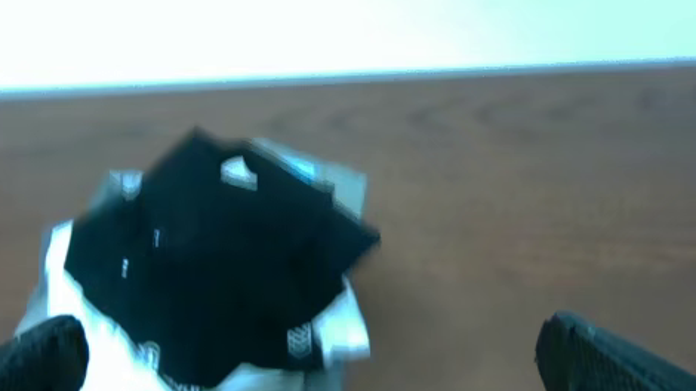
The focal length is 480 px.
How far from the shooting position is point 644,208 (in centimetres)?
58.6

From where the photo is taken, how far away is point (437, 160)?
2.036ft

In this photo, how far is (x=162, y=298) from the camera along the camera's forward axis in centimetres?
33.4

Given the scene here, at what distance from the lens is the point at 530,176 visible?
60.9cm

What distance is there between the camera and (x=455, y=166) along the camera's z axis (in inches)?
24.19

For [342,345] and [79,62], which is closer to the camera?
[342,345]

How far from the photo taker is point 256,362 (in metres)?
0.349

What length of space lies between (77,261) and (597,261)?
19.88 inches

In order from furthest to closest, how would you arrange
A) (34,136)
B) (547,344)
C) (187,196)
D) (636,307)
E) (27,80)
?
1. (27,80)
2. (34,136)
3. (636,307)
4. (187,196)
5. (547,344)

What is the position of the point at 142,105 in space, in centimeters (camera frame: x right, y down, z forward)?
(-29.4, -12.8, 66.3)

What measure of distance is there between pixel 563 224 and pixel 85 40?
659 mm

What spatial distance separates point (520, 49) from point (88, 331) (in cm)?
66.7

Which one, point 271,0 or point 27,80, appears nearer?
point 271,0

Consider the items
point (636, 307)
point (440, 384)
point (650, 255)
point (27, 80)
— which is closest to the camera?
point (440, 384)

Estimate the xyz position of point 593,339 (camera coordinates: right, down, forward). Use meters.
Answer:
(0.040, 0.024, 0.083)

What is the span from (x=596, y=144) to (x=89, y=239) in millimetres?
606

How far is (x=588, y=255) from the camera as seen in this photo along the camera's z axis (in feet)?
1.778

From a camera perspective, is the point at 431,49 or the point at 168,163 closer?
the point at 168,163

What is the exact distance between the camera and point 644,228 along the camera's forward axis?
56.8 cm

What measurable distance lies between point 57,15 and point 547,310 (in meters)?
0.687

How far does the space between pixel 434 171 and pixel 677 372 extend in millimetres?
544

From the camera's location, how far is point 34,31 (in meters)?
0.610

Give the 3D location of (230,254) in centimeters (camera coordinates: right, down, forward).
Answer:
(-8.8, 4.3, 35.5)
